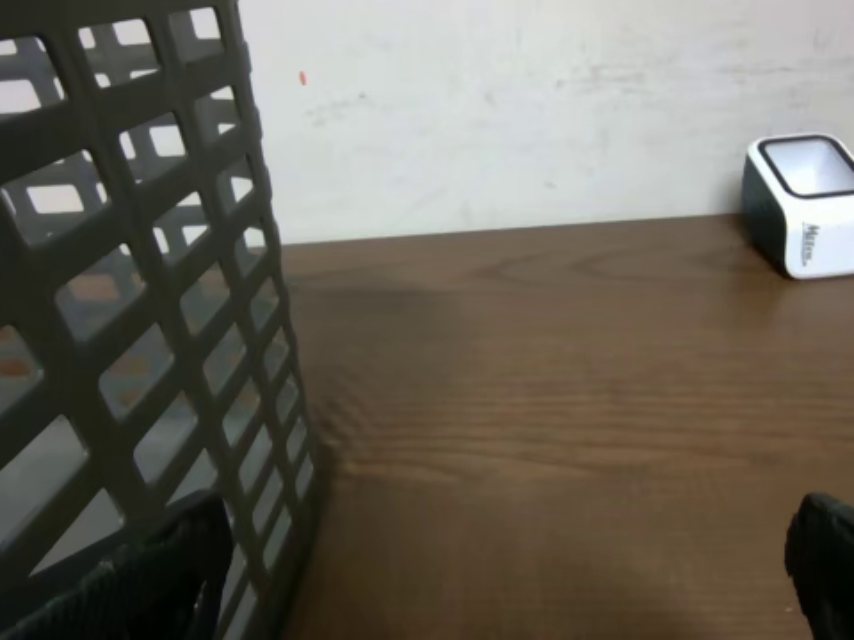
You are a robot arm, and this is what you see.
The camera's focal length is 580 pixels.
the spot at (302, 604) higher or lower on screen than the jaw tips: lower
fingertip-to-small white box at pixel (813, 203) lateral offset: 238 millimetres right
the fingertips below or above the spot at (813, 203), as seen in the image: below
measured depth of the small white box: 444 millimetres
